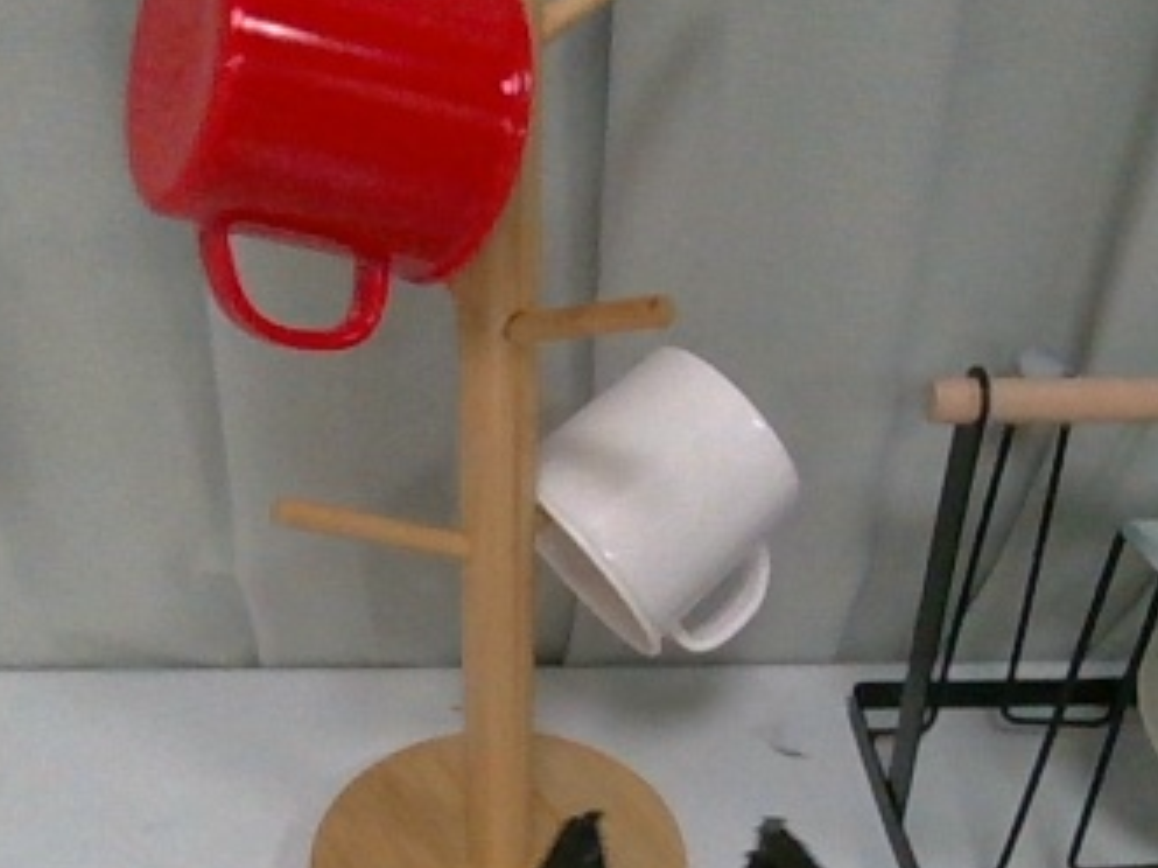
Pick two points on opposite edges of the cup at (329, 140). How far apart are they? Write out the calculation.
Actual size ≈ 8.6 cm
Edges: (128, 97), (511, 179)
Apparent size = √((511 − 128)² + (179 − 97)²) = 392 px
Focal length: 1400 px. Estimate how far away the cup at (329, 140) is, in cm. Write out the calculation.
Distance = focal length × actual size / apparent size = 1400 × 8.6 / 392 = 30.7 cm
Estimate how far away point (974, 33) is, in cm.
41.2
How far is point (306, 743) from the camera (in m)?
0.534
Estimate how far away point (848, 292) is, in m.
0.451
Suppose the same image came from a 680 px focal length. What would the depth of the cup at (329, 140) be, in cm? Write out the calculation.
Distance = focal length × actual size / apparent size = 680 × 8.6 / 392 = 14.9 cm
